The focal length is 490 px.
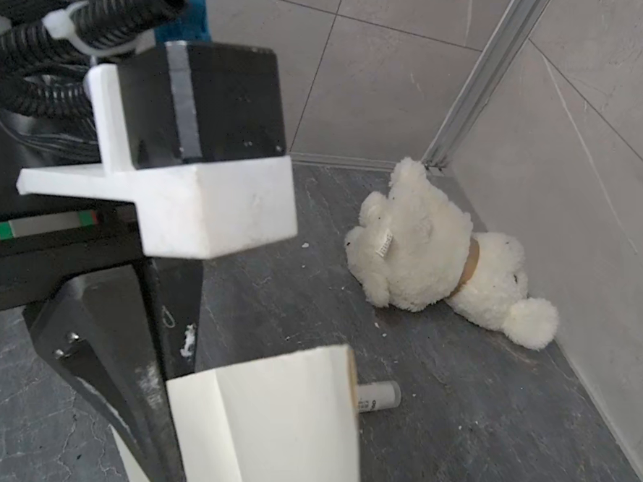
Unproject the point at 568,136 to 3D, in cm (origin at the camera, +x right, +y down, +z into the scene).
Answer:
(35.4, -14.0, 67.2)

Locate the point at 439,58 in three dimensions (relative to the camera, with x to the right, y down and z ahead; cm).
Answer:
(18.8, -27.0, 76.3)

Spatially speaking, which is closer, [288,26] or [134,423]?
[134,423]

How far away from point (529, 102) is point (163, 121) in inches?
29.30

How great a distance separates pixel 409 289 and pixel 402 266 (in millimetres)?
29

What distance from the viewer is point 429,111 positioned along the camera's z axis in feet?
2.733

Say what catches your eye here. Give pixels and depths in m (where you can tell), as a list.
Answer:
- white tube [379,397]: 0.474 m
- sheet [262,456]

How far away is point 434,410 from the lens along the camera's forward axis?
51.0 centimetres

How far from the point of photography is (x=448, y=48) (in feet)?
2.469

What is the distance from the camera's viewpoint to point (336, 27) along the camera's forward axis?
0.678 m

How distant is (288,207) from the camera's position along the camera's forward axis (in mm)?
125

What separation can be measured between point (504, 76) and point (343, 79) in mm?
271

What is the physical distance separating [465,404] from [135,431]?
17.15 inches

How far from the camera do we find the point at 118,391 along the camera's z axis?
17.0 centimetres

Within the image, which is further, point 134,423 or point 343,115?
point 343,115

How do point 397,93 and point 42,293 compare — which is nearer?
point 42,293

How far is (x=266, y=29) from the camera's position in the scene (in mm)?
654

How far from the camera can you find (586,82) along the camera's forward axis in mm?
648
